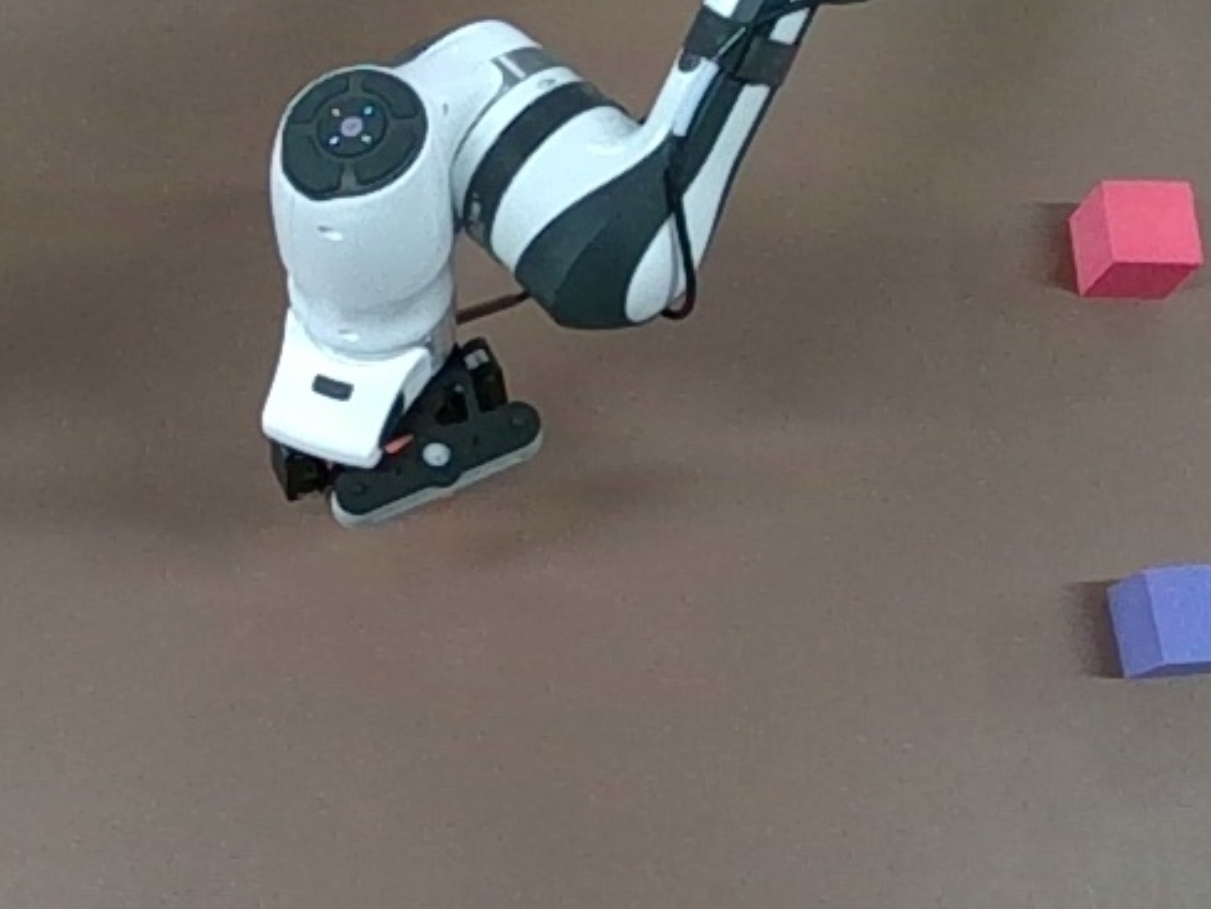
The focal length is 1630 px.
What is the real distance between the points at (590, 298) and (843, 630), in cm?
41.2
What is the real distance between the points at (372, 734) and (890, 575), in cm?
35.8
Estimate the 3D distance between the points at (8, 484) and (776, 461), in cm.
52.5
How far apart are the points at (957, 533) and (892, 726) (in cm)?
14.0
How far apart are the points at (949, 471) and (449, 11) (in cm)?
49.9
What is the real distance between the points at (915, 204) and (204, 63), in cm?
53.4
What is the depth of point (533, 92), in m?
0.787
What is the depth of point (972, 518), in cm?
109.6
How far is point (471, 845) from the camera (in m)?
1.025
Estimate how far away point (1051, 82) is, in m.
1.209
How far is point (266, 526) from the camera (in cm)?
110.2
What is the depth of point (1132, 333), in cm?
114.1
